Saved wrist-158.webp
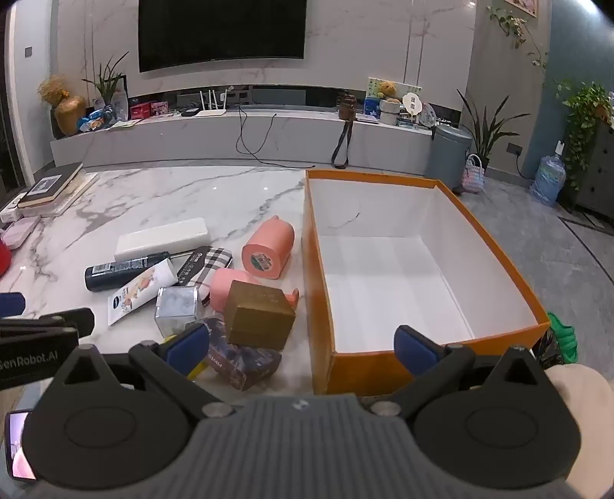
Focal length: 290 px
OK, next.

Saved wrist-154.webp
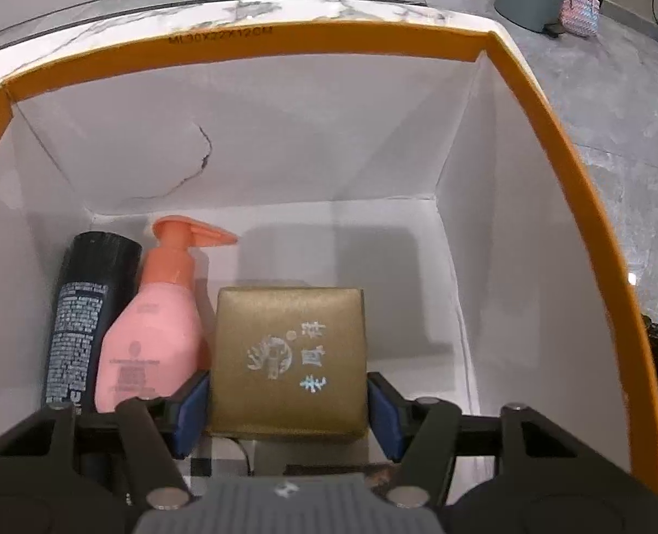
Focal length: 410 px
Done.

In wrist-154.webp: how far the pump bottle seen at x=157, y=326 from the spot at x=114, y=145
approximately 9.1 centimetres
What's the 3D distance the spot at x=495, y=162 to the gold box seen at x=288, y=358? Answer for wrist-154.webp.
approximately 11.0 centimetres
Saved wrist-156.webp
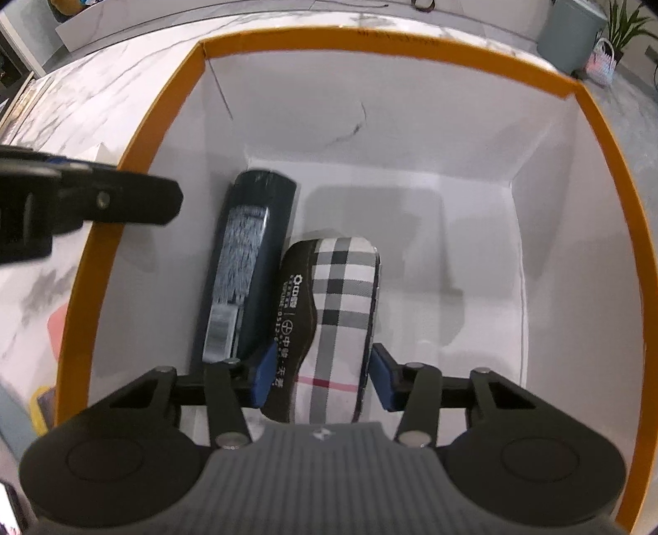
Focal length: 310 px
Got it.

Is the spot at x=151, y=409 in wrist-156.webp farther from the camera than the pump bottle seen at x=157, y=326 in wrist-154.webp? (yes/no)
no
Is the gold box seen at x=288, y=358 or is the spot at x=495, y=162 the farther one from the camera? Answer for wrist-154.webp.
the spot at x=495, y=162
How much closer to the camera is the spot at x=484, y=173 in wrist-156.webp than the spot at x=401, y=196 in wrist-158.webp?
22.8 centimetres
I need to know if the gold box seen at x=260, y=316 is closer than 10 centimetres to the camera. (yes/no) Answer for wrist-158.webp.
no
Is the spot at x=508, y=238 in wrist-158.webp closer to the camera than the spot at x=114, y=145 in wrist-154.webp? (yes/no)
no
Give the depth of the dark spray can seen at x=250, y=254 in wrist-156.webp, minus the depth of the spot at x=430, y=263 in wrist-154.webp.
-5.0 centimetres
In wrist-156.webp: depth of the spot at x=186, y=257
approximately 16.0 centimetres
